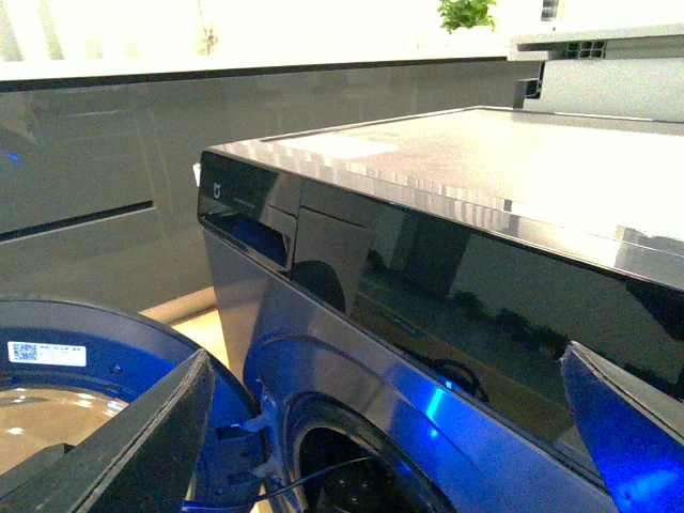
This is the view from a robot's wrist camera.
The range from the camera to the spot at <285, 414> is 49.0 cm.
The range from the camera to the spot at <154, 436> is 7.5 cm.
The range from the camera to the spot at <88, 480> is 6.3 cm.
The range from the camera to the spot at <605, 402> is 8.5 cm.
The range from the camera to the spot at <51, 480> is 6.3 cm.
